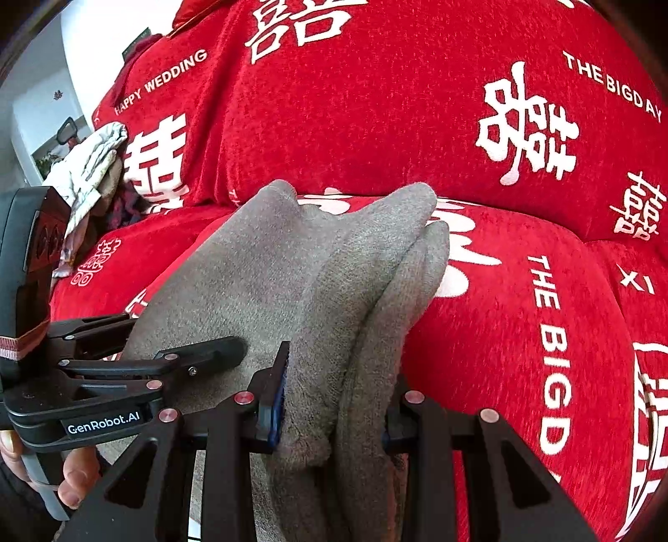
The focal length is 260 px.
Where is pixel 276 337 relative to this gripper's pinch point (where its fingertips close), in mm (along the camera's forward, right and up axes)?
(11, -30, 7)

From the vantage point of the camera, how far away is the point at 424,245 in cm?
12.7

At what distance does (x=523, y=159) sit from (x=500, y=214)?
105 millimetres

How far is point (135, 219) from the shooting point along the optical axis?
583 mm

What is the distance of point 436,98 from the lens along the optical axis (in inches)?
10.88

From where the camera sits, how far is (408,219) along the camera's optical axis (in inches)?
5.17

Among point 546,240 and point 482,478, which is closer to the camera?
point 482,478

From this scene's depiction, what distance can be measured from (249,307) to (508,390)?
0.671 ft

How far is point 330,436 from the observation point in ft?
0.250

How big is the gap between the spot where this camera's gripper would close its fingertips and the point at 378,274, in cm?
5.0

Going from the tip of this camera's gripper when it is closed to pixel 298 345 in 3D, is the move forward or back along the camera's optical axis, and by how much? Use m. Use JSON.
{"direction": "back", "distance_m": 0.029}

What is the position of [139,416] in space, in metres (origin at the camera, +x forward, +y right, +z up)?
(0.072, -0.076, -0.053)

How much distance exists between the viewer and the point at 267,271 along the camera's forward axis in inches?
6.99

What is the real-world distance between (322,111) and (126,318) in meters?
0.392

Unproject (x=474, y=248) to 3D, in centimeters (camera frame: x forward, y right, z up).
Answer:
(28.4, 18.4, 4.6)

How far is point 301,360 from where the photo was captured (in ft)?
0.312

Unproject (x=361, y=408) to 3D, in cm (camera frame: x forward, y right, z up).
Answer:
(7.5, 1.1, -3.9)

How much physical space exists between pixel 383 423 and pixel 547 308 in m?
0.247

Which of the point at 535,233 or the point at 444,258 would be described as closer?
the point at 444,258

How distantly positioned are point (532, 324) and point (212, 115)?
2.177 feet

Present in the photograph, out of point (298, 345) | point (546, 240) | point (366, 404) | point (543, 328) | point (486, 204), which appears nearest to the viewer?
point (366, 404)

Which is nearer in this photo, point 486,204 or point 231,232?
point 231,232

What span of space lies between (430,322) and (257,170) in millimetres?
431

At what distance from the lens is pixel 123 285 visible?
0.392 m

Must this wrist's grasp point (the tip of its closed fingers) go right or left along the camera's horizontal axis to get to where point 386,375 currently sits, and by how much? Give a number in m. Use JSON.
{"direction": "right", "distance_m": 0.019}

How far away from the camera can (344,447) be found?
71 millimetres

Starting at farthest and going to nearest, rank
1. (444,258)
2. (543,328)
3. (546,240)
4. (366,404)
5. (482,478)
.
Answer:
(546,240) → (543,328) → (444,258) → (366,404) → (482,478)
